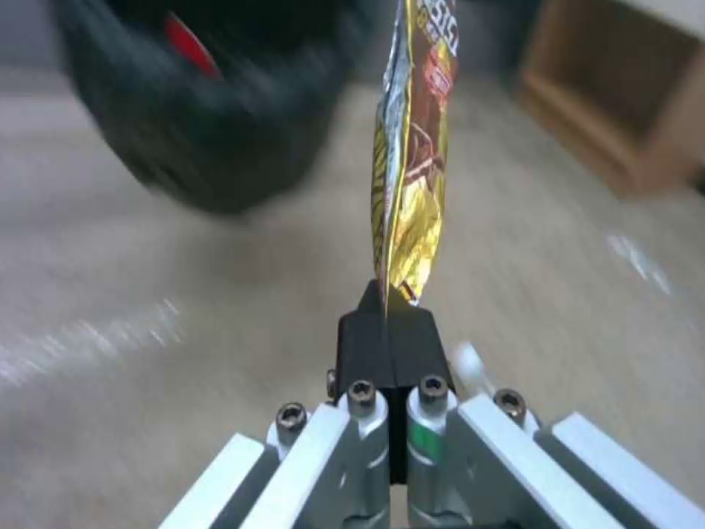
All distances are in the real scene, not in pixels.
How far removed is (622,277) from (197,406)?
2.485 feet

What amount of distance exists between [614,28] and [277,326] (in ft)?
3.782

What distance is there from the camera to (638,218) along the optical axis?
84.7cm

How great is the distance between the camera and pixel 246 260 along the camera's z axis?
1.755 feet

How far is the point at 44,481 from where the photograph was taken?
0.328 metres

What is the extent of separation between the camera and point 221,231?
56.1 centimetres

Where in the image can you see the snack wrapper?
(409, 176)

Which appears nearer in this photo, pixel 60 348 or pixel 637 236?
pixel 60 348

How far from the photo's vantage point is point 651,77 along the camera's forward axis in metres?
1.014

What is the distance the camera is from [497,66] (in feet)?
3.596

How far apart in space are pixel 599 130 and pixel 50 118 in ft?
4.013

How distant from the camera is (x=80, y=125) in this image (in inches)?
25.25

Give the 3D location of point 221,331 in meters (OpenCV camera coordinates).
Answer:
(-0.163, 0.062, 0.455)

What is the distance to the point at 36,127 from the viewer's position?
0.613m

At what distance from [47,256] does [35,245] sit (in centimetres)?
2.5

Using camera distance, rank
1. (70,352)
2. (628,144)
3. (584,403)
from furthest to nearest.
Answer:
(628,144), (584,403), (70,352)

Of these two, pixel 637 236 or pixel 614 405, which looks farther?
pixel 637 236

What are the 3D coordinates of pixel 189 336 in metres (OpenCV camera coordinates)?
(-0.197, 0.065, 0.442)
